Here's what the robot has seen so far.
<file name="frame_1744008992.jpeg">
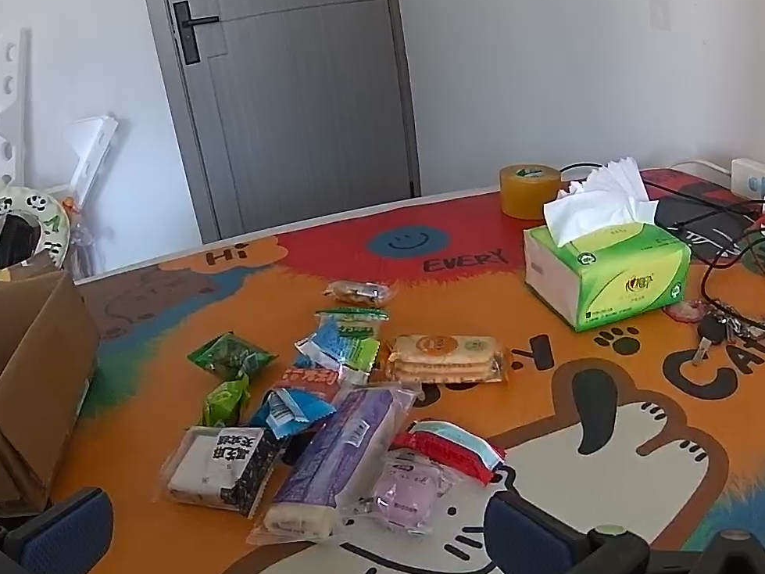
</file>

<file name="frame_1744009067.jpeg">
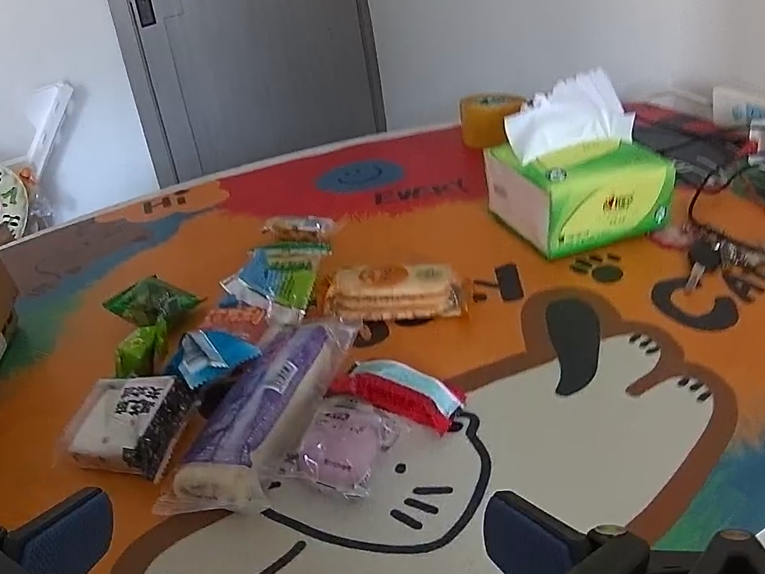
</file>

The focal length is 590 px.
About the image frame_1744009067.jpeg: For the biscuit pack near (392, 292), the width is 3.7 cm.
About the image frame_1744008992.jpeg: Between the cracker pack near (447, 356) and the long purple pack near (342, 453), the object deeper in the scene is the cracker pack.
